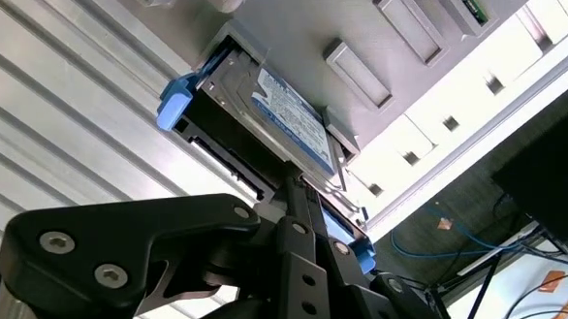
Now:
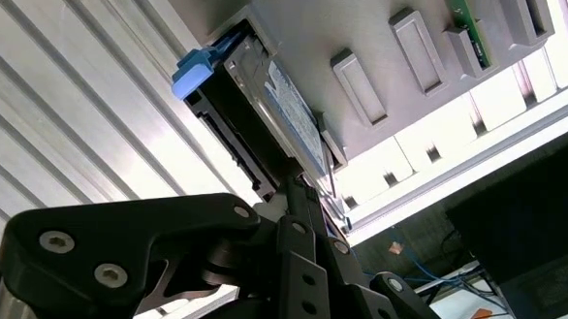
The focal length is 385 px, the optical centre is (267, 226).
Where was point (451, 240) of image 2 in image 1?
[503, 205]
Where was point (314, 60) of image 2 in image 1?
[306, 58]
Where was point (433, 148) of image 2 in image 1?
[450, 117]
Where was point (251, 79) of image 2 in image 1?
[235, 94]
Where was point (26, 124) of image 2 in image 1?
[56, 177]
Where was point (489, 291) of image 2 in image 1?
[555, 251]
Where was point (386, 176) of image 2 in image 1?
[406, 156]
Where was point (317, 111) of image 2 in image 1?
[320, 107]
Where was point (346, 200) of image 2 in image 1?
[370, 188]
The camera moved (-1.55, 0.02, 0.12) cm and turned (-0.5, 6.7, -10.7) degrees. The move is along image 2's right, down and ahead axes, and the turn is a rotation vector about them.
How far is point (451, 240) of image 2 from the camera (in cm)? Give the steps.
Match in image 1: (503, 205)
Lens distortion: small
Corrected for the turn = (503, 205) rotated by (0.5, -6.7, 10.7) degrees = (445, 241)
Parallax in x = 445 − 451 = -6 px, too small to triangulate
Estimated depth ≈ 133.3 cm
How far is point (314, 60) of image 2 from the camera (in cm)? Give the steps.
Match in image 1: (306, 58)
Lens distortion: small
Corrected for the turn = (306, 58) rotated by (0.5, -6.7, 10.7) degrees = (292, 62)
Parallax in x = 292 − 314 = -22 px
Pixels from centre = 292 − 267 = 25 px
Depth = (focal length × move right − pixels from centre × move ahead) ÷ parallax = (385 × (-1.55) − 25 × 0.12) ÷ (-22) = (-596.75 − 3) ÷ (-22) = -599.75 ÷ (-22) = 27.3 cm
